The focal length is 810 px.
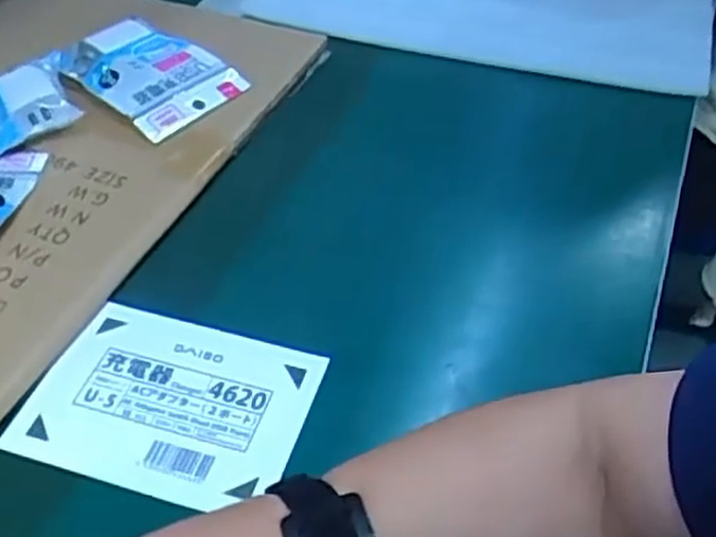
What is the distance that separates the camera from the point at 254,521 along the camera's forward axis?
1.130ft

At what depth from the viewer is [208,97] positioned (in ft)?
2.026

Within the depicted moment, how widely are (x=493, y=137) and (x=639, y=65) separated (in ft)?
0.463

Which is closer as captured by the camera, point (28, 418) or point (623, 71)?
point (28, 418)

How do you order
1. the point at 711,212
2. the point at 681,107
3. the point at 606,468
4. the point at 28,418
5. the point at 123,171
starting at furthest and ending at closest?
the point at 711,212, the point at 681,107, the point at 123,171, the point at 28,418, the point at 606,468

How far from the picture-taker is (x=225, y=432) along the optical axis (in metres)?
0.438

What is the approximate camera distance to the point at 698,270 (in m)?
1.001

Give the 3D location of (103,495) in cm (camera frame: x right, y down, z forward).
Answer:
(-12.9, 11.5, 41.7)

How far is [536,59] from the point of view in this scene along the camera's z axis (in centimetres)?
67.2

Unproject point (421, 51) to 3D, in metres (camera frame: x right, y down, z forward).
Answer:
(0.054, -0.186, 0.686)

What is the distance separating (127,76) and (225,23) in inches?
4.75

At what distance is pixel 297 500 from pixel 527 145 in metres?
0.413

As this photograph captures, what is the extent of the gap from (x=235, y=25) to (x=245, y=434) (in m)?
0.403

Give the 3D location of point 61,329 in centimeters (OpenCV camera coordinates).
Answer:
(-17.4, 3.6, 48.1)

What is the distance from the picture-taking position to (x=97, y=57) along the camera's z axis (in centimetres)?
62.6

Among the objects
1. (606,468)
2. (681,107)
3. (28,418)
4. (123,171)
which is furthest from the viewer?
(681,107)

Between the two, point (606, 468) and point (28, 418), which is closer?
point (606, 468)

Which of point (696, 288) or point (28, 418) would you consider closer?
point (28, 418)

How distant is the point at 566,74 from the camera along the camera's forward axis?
0.665 metres

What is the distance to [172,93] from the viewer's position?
608 millimetres

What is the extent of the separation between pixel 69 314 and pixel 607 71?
466mm

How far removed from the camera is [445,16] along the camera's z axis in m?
0.724

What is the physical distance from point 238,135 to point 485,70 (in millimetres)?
214
